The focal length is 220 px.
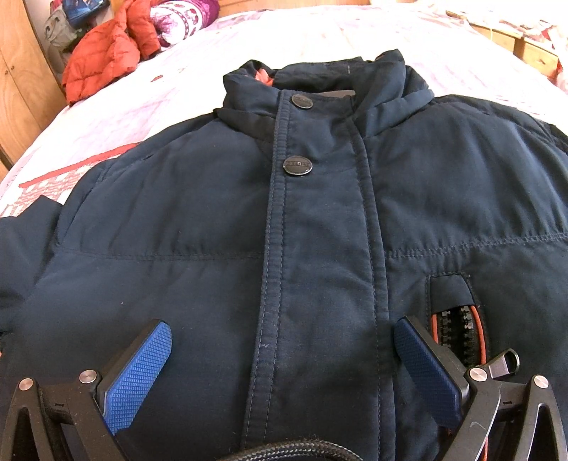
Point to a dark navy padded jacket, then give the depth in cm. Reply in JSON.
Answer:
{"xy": [319, 212], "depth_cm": 13.1}

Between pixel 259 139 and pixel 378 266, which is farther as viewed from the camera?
pixel 259 139

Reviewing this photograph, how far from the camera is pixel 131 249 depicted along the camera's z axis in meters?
0.14

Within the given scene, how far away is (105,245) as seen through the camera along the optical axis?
146 millimetres

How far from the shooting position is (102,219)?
5.95 inches

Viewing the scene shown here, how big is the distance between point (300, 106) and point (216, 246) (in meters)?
0.12

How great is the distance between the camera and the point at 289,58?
13.45 inches

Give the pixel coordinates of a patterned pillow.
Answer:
[177, 17]

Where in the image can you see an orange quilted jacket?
(103,60)

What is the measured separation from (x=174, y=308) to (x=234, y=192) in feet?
0.26

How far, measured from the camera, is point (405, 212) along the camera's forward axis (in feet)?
0.43

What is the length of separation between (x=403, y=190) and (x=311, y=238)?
6.8 cm

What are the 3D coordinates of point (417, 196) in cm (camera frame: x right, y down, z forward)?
(8.4, -2.4, 13.3)

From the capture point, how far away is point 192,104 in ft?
0.98

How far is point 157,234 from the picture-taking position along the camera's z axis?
143 millimetres

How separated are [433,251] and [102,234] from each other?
0.753ft

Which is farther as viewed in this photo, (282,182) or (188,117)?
(188,117)

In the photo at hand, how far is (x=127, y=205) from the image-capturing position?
6.11 inches

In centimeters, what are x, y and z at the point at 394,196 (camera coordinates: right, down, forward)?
(6.9, -2.4, 13.5)

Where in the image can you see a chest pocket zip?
(461, 336)

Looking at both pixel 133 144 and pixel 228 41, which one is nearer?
pixel 133 144

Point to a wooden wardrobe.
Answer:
(17, 88)
